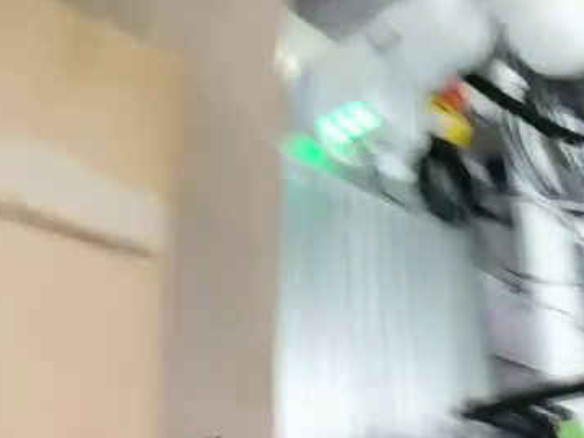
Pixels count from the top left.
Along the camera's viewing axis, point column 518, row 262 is 873mm out.
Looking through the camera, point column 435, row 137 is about 886mm away.
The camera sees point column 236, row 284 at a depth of 427mm.
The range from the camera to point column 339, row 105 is 715mm.
